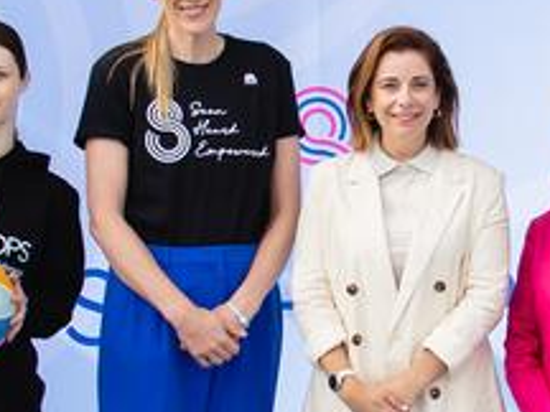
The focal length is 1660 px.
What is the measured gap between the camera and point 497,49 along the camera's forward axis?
18.3ft

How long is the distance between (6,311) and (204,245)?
0.49 metres

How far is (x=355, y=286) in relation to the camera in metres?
3.53

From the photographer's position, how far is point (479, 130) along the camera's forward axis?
562 cm

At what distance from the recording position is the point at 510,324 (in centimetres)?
353

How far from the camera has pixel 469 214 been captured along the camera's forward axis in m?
3.52

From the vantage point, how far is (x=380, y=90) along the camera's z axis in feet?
11.7

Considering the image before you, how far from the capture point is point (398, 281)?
3519 mm

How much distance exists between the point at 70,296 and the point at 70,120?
214 cm

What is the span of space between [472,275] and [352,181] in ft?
1.08

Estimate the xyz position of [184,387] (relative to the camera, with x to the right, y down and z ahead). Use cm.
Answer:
(-20, 40, 367)

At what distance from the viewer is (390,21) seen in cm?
567

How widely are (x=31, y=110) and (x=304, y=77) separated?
36.5 inches

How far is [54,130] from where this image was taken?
18.8 ft

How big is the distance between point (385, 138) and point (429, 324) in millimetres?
418

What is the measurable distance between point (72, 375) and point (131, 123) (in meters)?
2.28

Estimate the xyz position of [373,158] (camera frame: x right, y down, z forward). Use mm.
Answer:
(211, -102, 3589)

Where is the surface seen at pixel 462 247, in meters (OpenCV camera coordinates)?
(0.40, 0.09, 3.52)
